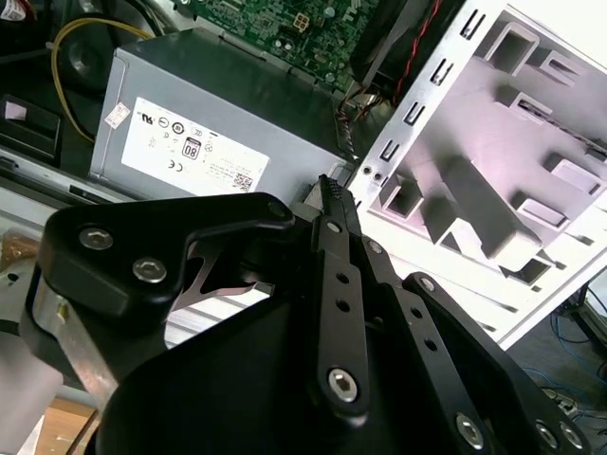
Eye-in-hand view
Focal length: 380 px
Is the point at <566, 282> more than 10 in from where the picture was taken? Yes
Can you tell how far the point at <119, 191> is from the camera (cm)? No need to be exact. 23 cm or so.
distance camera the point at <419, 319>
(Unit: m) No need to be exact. 0.09 m from the camera.
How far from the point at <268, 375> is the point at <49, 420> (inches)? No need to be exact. ~42 in
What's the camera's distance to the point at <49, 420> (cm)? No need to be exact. The depth is 86 cm.
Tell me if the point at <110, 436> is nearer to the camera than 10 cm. Yes
